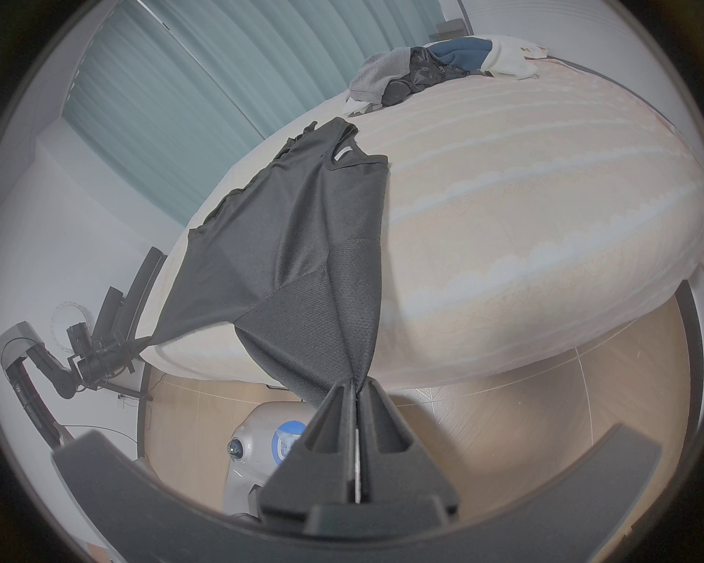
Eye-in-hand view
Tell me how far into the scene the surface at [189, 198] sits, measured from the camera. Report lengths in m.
Looks like 1.665 m.
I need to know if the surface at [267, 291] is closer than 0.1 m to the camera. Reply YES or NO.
NO.
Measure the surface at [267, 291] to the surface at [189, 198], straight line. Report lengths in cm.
It's about 253.6 cm.
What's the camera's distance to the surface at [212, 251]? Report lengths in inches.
About 11.9 in.
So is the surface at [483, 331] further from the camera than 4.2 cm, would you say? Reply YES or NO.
YES.
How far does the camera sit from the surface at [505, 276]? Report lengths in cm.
Roughly 9.6 cm from the viewpoint.
